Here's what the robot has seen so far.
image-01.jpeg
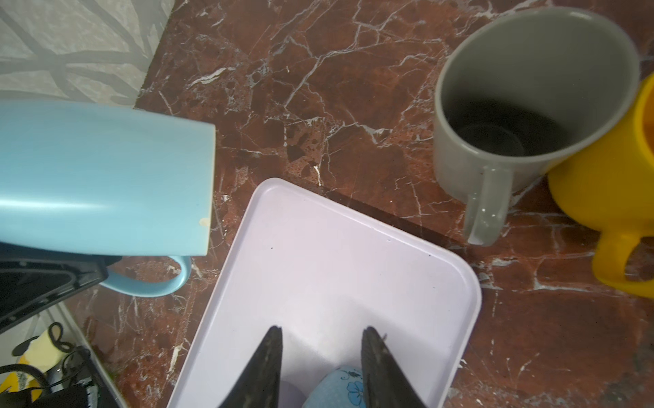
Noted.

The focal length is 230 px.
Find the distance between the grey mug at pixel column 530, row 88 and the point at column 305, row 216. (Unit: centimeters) 22.5 centimetres.
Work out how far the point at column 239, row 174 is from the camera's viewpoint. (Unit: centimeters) 34.7 centimetres.
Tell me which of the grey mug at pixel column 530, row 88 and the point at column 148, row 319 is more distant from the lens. The point at column 148, row 319.
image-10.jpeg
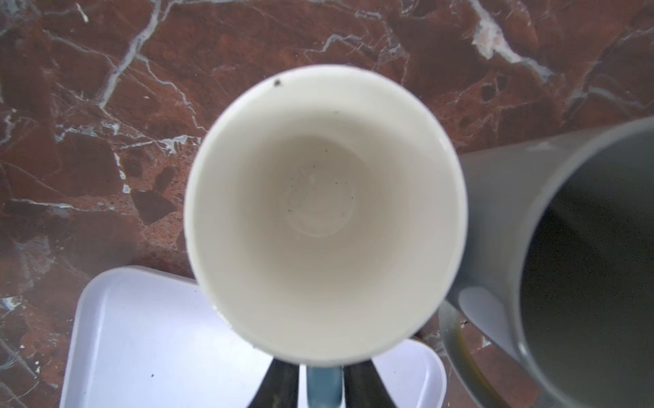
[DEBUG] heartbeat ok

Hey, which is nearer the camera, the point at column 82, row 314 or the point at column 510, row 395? The point at column 82, row 314.
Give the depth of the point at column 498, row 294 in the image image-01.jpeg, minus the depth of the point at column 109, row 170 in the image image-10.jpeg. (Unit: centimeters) 3.1 centimetres.
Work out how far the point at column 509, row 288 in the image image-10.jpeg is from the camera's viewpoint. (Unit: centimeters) 6.0 centimetres.
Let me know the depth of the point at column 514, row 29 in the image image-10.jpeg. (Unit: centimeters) 16.3 centimetres.
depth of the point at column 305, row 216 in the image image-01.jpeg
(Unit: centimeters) 28.4 centimetres.
